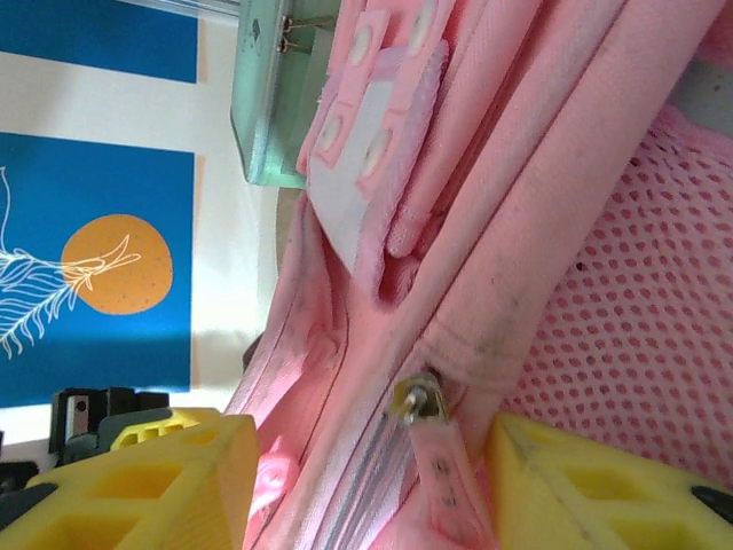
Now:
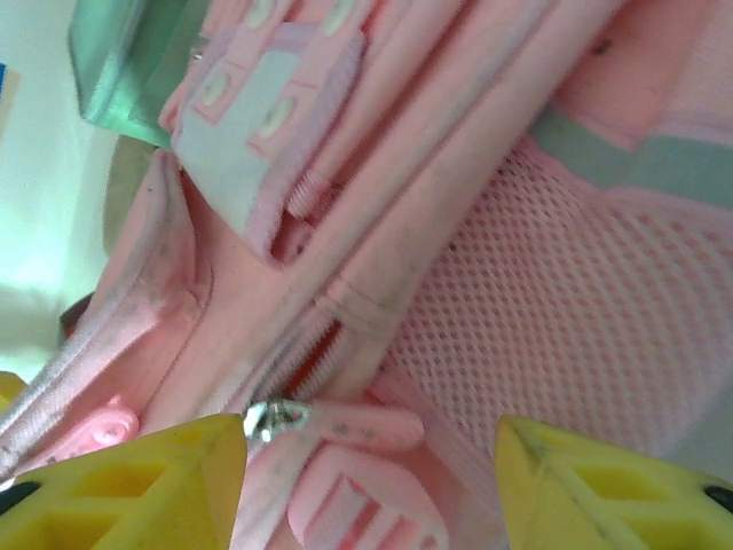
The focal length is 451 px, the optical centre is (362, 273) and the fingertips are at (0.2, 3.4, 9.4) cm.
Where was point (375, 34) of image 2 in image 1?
[457, 40]
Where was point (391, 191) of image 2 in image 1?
[481, 214]
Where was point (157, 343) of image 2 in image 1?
[306, 392]
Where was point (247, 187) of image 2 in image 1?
[353, 231]
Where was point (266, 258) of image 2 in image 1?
[375, 303]
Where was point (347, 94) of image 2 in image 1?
[432, 114]
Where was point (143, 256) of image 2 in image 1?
[284, 313]
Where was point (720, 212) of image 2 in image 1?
out of view
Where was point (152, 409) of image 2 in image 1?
[307, 455]
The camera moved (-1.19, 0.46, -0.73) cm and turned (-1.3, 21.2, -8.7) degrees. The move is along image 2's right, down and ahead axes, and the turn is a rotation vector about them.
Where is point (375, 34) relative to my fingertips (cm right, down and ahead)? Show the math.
Same point in image 1: (457, 40)
Lens distortion: small
Without the rotation = (457, 40) rotated by (1.3, -21.2, 8.7) degrees = (324, 37)
Parallax in x = 324 − 375 = -51 px
Pixels from centre = 324 − 362 = -38 px
Depth = (focal length × move right − pixels from centre × move ahead) ÷ parallax = (451 × (-1.19) − (-38) × (-0.73)) ÷ (-51) = (-536.69 − 27.74) ÷ (-51) = -564.43 ÷ (-51) = 11.1 cm
Right of the camera = (x − centre x) × depth ÷ focal length = (375 − 362) × 11.1 ÷ 451 = 0.3 cm
Down from the camera = (y − centre y) × depth ÷ focal length = (34 − 273) × 11.1 ÷ 451 = -5.9 cm
From the fingertips = (right, down, depth) − fingertips = (0.3, -5.9, 11.1) − (0.2, 3.4, 9.4) = (0.1, -9.3, 1.7) cm
Between the fingers? no
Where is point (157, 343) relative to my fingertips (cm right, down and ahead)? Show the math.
Same point in image 1: (306, 392)
Lens distortion: small
Without the rotation = (306, 392) rotated by (1.3, -21.2, 8.7) degrees = (101, 371)
Parallax in x = 101 − 157 = -56 px
Pixels from centre = 101 − 362 = -261 px
Depth = (focal length × move right − pixels from centre × move ahead) ÷ parallax = (451 × (-1.19) − (-261) × (-0.73)) ÷ (-56) = (-536.69 − 190.53) ÷ (-56) = -727.22 ÷ (-56) = 13.0 cm
Right of the camera = (x − centre x) × depth ÷ focal length = (157 − 362) × 13.0 ÷ 451 = -5.9 cm
Down from the camera = (y − centre y) × depth ÷ focal length = (343 − 273) × 13.0 ÷ 451 = 2.0 cm
From the fingertips = (right, down, depth) − fingertips = (-5.9, 2.0, 13.0) − (0.2, 3.4, 9.4) = (-6.1, -1.4, 3.6) cm
Between the fingers? no
